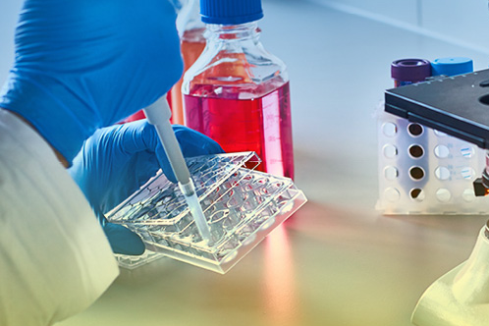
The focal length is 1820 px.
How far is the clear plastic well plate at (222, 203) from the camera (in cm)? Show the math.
Edges: (119, 265), (257, 157)
Actual span ≈ 14.3 cm
Span in pixels = √((257 - 119)² + (265 - 157)²) = 175 px
Distance = focal length × actual span / span in pixels = 1820 × 14.3 / 175 = 148.7 cm
